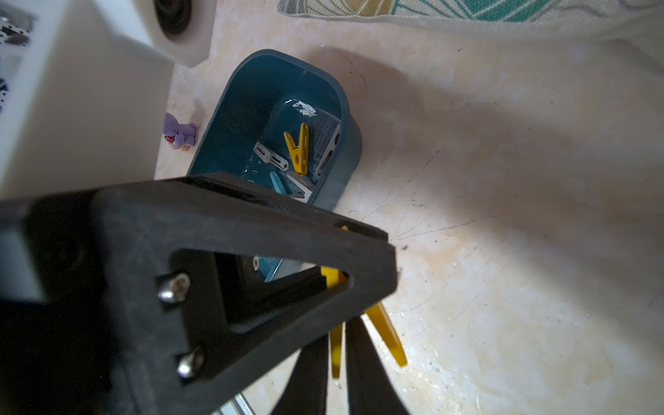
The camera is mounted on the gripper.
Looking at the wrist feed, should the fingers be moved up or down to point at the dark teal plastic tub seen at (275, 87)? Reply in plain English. To aim directly at the dark teal plastic tub seen at (275, 87), the end effector must shift, in its own camera frame, up.
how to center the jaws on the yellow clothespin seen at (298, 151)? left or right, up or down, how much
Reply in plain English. In the plane at right angles to the fingers, the tool must move to align with the yellow clothespin seen at (298, 151) by 4.5 centimeters left and 2.2 centimeters up.
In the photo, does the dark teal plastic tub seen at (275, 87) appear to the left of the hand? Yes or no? Yes.
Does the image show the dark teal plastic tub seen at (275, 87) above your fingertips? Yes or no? Yes.
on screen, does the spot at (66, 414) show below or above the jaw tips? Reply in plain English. The spot at (66, 414) appears below the jaw tips in the frame.
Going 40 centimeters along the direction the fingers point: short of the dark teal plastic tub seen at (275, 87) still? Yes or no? No.
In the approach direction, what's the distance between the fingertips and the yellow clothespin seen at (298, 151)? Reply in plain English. Along the tool axis, the yellow clothespin seen at (298, 151) sits beyond the tool tip by 19.3 centimeters.
